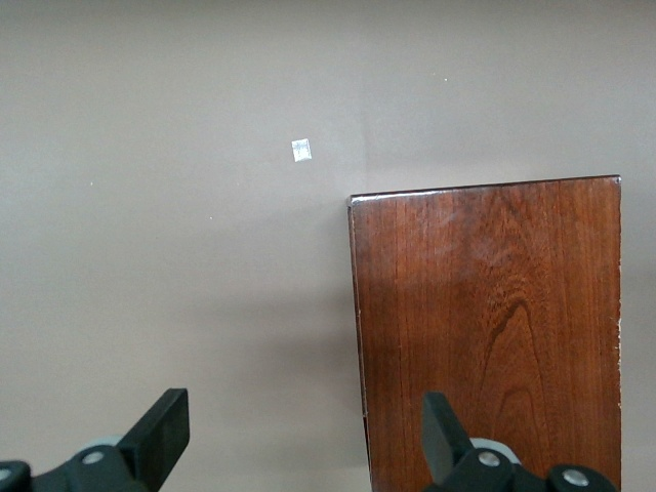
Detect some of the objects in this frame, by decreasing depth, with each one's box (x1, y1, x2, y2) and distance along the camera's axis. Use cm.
1. small white sticker: [292, 138, 312, 162], 57.5 cm
2. brown wooden box: [348, 176, 620, 492], 38.4 cm

